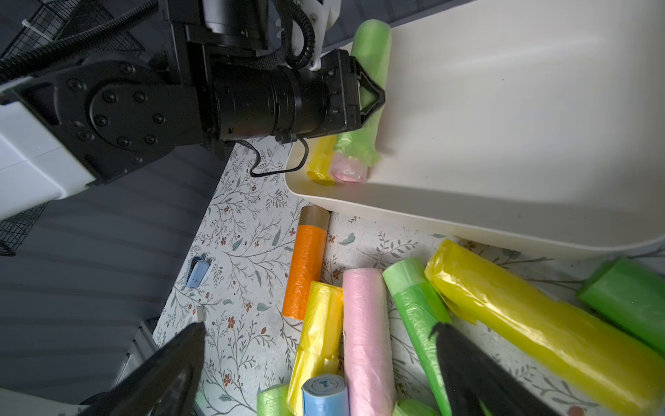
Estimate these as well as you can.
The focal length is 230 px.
Which side of the pink roll at pixel (368, 353) is its near side to the gripper, right or left, as the camera sees it?
(A) right
(B) left
B

Suppose the image were accidentally flipped horizontally. Would the yellow roll at pixel (539, 317) then show up to the left or right of the light green roll at pixel (372, 39)?
(A) right
(B) left
B

Mirror this picture across its vertical midline: is the yellow roll at pixel (539, 317) now right or left of centre?
(A) right
(B) left
B

